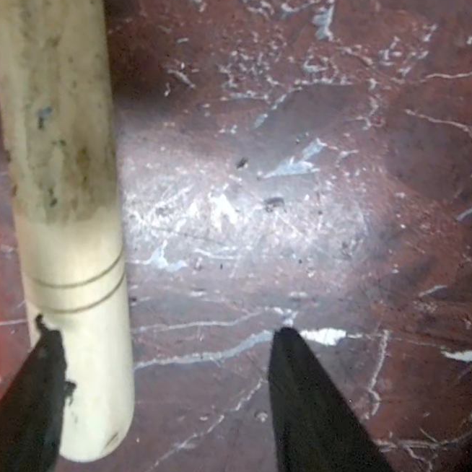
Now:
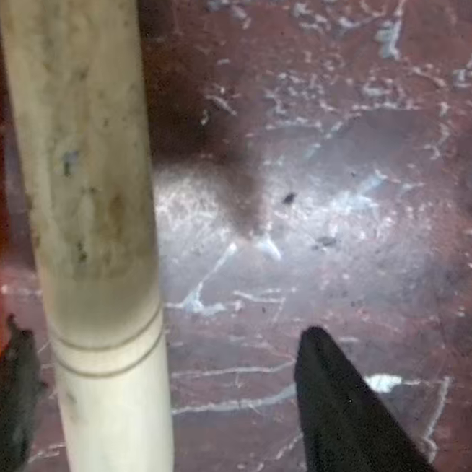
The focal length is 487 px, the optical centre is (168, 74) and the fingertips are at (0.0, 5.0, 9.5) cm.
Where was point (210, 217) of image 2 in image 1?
[173, 180]
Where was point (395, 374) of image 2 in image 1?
[339, 327]
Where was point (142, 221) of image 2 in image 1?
[105, 173]
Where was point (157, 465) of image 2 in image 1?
[119, 401]
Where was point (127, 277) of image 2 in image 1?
[92, 221]
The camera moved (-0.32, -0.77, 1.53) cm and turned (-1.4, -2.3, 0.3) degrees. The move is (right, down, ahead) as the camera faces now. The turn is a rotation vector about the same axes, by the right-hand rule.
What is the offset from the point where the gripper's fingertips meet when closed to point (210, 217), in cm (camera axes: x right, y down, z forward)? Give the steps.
In image 1: (173, 180)
Lens distortion: small
With the camera's turn undone = (173, 180) rotated by (1.4, 2.3, -0.3) degrees = (193, 168)
Disparity in y = 168 - 217 = -49 px
Pixels from centre = 168 - 74 = 94 px
Depth = (focal length · move down - pixels from centre · move ahead) / disparity = (487 · (-0.77) - 94 · 1.53) / (-49) = (-374.99 - 143.82) / (-49) = -518.81 / (-49) = 10.6 cm
Right of the camera ≈ 0.9 cm
Down from the camera ≈ 2.9 cm
Offset = (right, down, depth) - fingertips = (0.9, 2.9, 10.6) - (0.0, 5.0, 9.5) = (0.9, -2.1, 1.1) cm
Between the fingers? no
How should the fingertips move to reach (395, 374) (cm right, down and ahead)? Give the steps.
In image 1: (339, 327)
Lens distortion: small
With the camera's turn undone = (339, 327) rotated by (1.4, 2.3, -0.3) degrees = (360, 315)
Disparity in y = 315 - 374 = -59 px
Pixels from centre = 315 - 74 = 241 px
Depth = (focal length · move down - pixels from centre · move ahead) / disparity = (487 · (-0.77) - 241 · 1.53) / (-59) = (-374.99 - 368.73) / (-59) = -743.72 / (-59) = 12.6 cm
Right of the camera ≈ 5.9 cm
Down from the camera ≈ 7.3 cm
Offset = (right, down, depth) - fingertips = (5.9, 7.3, 12.6) - (0.0, 5.0, 9.5) = (5.9, 2.3, 3.1) cm
Between the fingers? no
